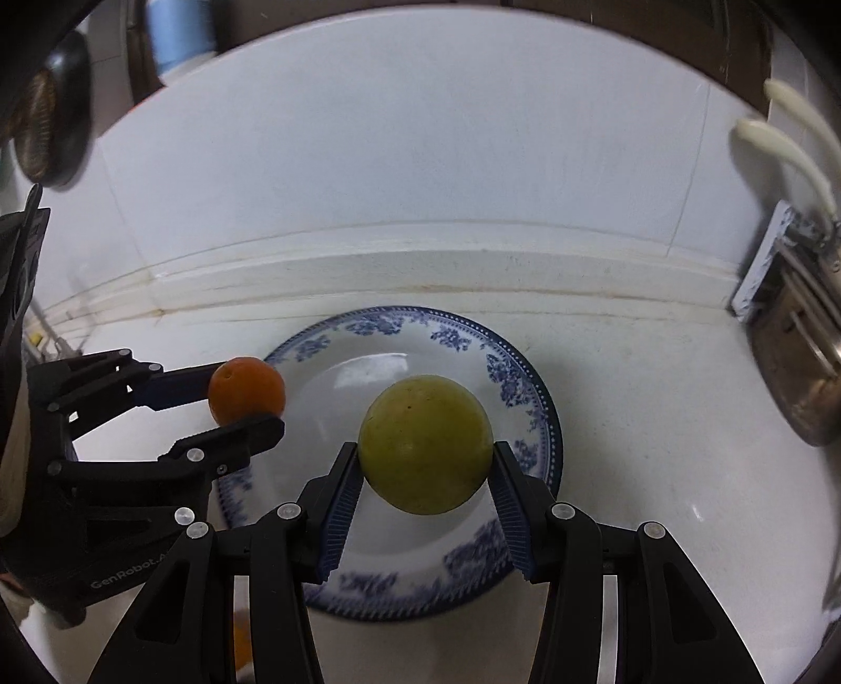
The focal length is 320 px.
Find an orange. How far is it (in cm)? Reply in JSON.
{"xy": [245, 389], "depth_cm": 12.8}
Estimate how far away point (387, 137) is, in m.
0.194
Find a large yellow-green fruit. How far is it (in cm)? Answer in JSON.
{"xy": [426, 442], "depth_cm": 9.1}
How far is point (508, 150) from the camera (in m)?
0.199
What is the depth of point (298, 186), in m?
0.222
